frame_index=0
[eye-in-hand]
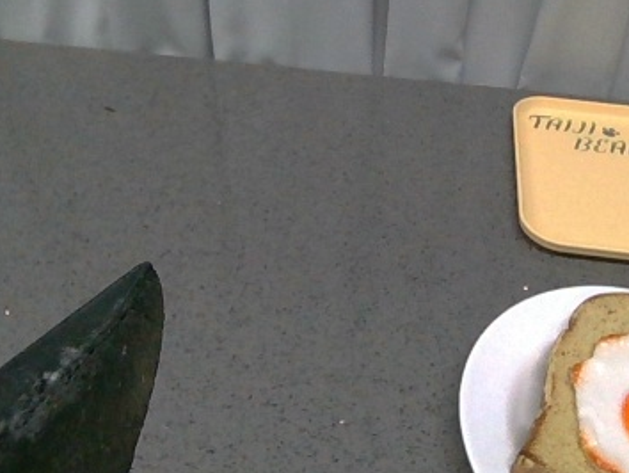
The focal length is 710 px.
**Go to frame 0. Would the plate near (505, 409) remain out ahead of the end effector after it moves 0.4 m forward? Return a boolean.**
false

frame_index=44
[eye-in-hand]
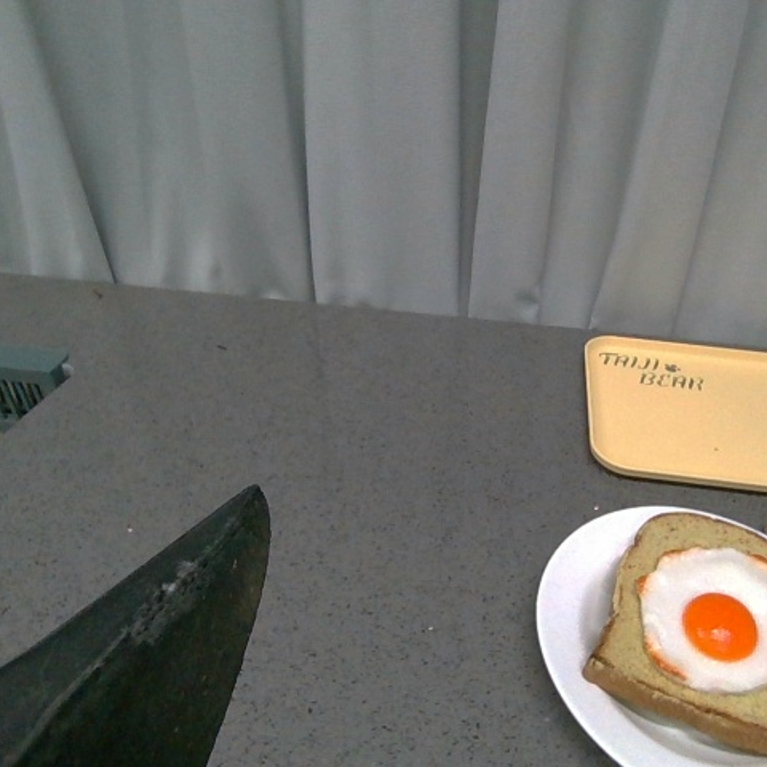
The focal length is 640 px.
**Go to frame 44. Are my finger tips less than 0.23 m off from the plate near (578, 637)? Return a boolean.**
false

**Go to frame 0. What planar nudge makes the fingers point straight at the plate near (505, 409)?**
right 0.055 m, then down 0.243 m

